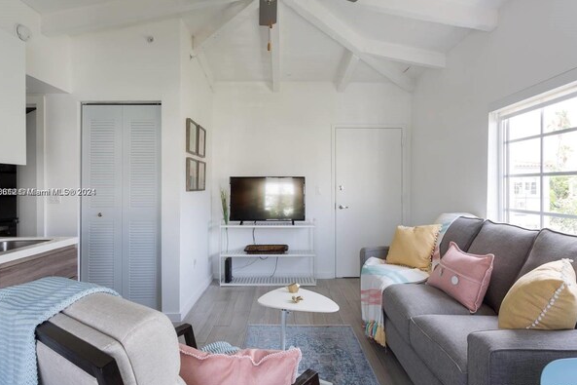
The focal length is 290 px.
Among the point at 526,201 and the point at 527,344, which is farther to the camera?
the point at 526,201

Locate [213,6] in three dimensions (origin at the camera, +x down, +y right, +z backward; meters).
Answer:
(-1.63, -0.66, -2.55)

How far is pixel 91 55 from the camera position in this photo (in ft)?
8.91

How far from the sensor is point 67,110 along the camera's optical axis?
2718 millimetres

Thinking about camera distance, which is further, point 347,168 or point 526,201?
point 347,168

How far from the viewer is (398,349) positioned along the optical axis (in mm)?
1937

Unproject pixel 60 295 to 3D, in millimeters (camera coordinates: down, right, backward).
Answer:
(249, -550, -693)

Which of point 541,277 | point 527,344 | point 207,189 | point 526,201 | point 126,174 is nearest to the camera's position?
point 527,344

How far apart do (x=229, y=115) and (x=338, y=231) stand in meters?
2.22

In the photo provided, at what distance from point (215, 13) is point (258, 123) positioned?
155 centimetres

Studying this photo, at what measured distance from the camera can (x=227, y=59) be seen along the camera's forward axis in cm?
346

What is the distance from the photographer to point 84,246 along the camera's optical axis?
9.24 ft

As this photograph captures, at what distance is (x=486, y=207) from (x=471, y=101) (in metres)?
1.02

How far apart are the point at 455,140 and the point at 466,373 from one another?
2483 millimetres

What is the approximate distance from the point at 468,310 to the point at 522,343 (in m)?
0.77

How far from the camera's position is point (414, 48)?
3181 millimetres

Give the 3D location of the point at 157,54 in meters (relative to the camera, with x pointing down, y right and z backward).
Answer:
(-1.30, -1.24, -2.73)

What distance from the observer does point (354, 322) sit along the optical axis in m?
2.72

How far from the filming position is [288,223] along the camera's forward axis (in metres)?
3.90

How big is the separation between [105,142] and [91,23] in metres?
1.02

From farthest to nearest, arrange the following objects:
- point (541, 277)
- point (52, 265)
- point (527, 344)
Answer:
point (52, 265)
point (541, 277)
point (527, 344)

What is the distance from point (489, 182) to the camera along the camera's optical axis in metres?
2.60

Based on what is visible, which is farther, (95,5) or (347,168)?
(347,168)
